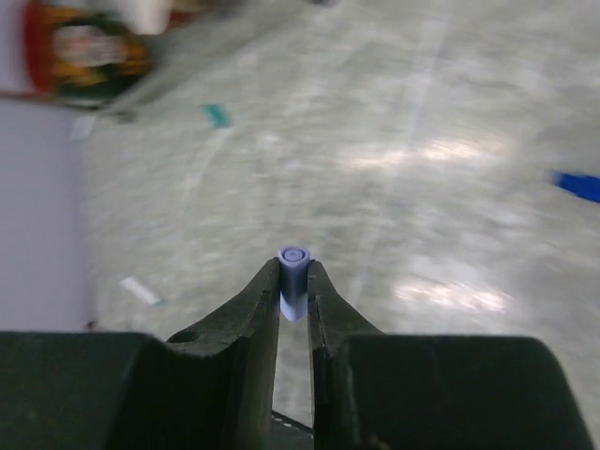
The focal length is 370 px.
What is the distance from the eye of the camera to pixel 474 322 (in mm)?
255

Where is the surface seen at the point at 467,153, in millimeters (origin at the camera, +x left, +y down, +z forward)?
(-109, -48, 249)

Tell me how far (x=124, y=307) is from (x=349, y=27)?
578mm

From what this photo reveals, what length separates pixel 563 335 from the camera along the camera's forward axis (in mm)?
221

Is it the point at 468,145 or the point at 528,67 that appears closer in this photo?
the point at 528,67

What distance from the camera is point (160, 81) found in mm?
447

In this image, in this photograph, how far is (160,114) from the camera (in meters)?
0.506

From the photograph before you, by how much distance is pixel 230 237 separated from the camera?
0.427 metres

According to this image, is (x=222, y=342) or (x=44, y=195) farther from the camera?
(x=44, y=195)

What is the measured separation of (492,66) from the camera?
23.4cm

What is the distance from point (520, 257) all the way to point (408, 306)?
0.089 metres

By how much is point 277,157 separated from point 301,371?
0.709 feet

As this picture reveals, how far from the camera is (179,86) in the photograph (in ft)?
1.543

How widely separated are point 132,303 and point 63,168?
0.318 m

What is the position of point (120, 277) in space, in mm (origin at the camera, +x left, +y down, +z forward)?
(327, 95, 641)

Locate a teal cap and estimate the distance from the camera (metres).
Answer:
[217,114], 0.421 metres

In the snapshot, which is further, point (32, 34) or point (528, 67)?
point (32, 34)

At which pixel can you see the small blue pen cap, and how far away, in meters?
(292, 272), 0.138 meters

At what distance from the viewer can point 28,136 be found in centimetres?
67.2
